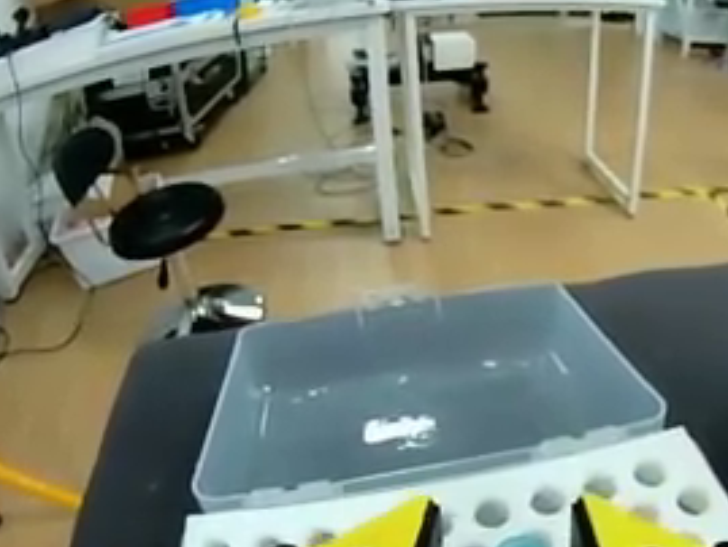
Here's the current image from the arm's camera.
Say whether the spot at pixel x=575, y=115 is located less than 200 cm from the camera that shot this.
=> No.
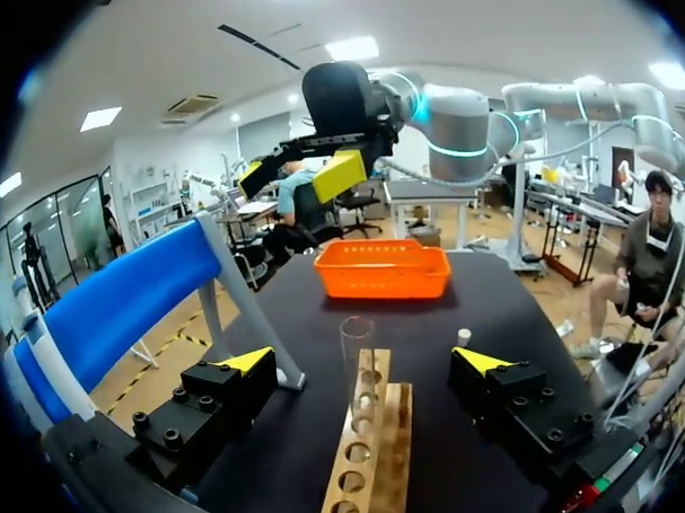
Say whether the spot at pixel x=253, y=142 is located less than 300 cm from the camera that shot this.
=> No.
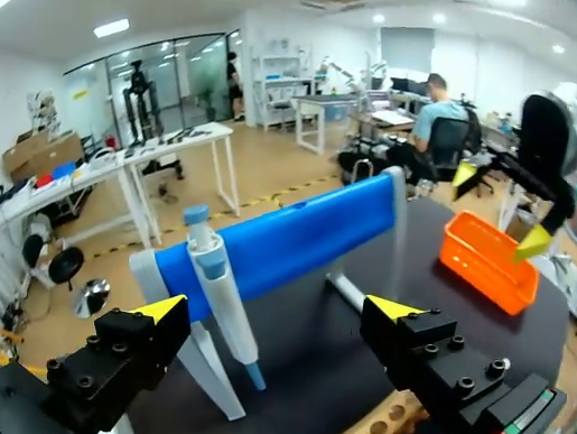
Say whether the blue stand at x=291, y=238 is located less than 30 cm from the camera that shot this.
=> Yes.
